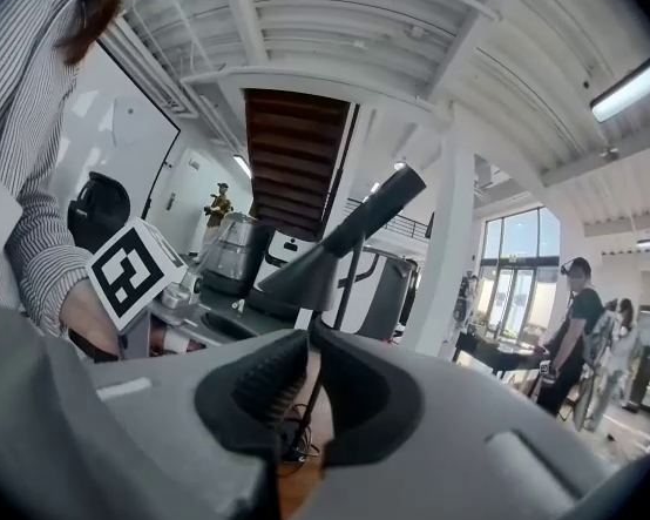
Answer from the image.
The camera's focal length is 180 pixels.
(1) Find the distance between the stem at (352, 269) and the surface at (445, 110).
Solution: roughly 2.04 meters
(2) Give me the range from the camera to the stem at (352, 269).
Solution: roughly 0.24 meters
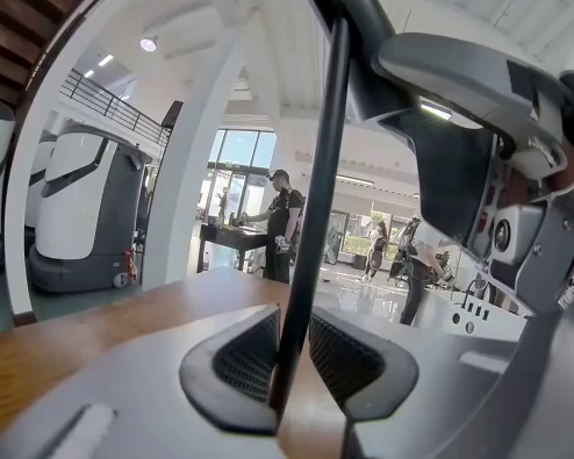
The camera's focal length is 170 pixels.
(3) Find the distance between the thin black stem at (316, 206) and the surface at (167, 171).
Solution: roughly 1.30 meters
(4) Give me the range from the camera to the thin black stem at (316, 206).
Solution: roughly 0.08 meters
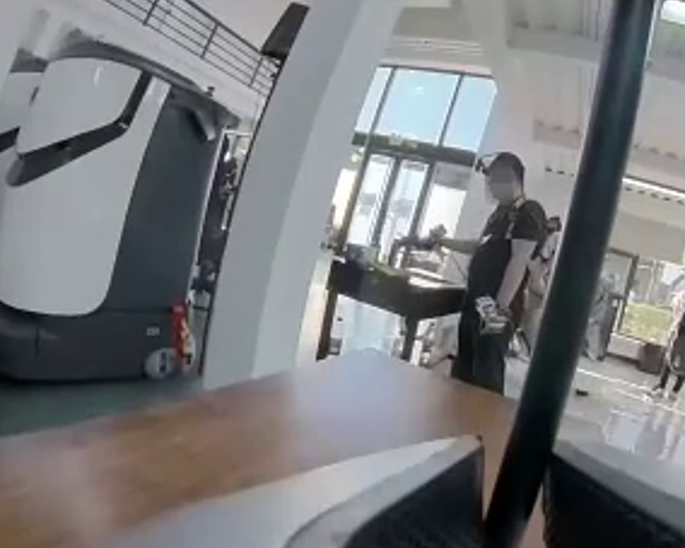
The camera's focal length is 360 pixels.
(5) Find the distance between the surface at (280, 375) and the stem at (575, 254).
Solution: roughly 0.69 meters
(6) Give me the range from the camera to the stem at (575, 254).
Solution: roughly 0.07 meters
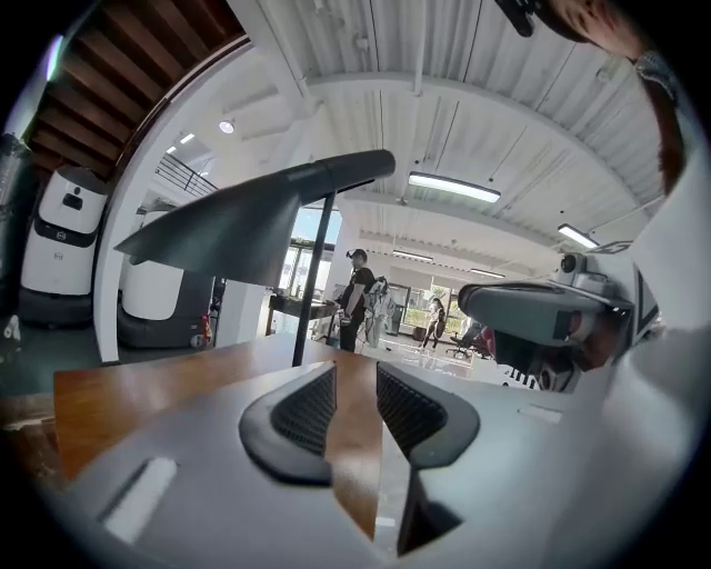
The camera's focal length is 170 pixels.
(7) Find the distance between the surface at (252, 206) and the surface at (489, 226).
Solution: roughly 3.49 meters
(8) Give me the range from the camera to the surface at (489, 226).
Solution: roughly 2.42 meters
